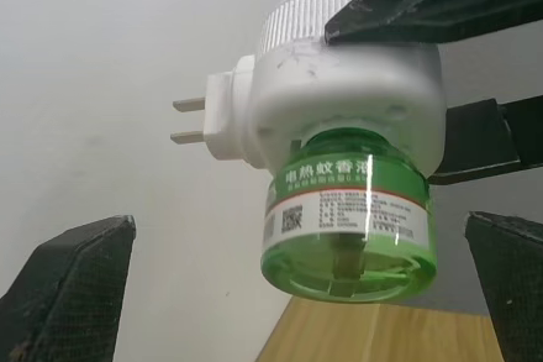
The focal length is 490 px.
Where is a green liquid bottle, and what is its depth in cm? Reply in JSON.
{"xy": [347, 230], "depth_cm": 9.4}
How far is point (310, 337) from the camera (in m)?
0.496
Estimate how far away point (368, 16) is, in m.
0.105
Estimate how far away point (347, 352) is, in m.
0.469
